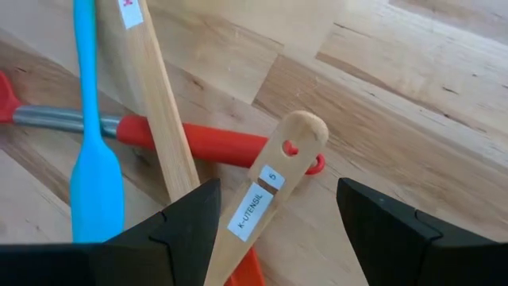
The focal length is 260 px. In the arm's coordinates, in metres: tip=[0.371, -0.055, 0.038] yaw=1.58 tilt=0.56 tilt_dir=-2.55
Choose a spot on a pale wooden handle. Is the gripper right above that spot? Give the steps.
Pale wooden handle: pixel (302, 129)
Going straight down, the gripper lands at: (290, 184)
Gap right in the image ≈ 0.006 m
Gap up in the image ≈ 0.026 m
Image right, in the arm's axes = (cos(yaw), sin(yaw)) = (cos(1.58), sin(1.58)) = (-0.009, 1.000)
Image up, in the arm's axes = (-sin(yaw), cos(yaw)) = (-1.000, -0.009)
Move = gap right × image right + gap up × image up = 0.006 × (-0.009, 1.000) + 0.026 × (-1.000, -0.009) = (-0.026, 0.006) m
Target = tip + move = (0.371, -0.055) + (-0.026, 0.006) = (0.345, -0.049) m
Length of the move = √((-0.026)² + 0.006²) = 0.027 m
Lined up (within 0.02 m)? 0.027 ≥ 0.02, so no
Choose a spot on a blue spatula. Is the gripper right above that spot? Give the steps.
Blue spatula: pixel (96, 179)
Going straight down, the gripper lands at: (290, 184)
Gap right in the image ≈ -0.116 m
Gap up in the image ≈ 0.000 m
Image right, in the arm's axes = (cos(yaw), sin(yaw)) = (cos(1.58), sin(1.58)) = (-0.009, 1.000)
Image up, in the arm's axes = (-sin(yaw), cos(yaw)) = (-1.000, -0.009)
Move = gap right × image right + gap up × image up = -0.116 × (-0.009, 1.000) + 0.000 × (-1.000, -0.009) = (0.001, -0.116) m
Target = tip + move = (0.371, -0.055) + (0.001, -0.116) = (0.372, -0.171) m
Length of the move = √(0.001² + (-0.116)²) = 0.116 m
Lined up (within 0.02 m)? 0.116 ≥ 0.02, so no
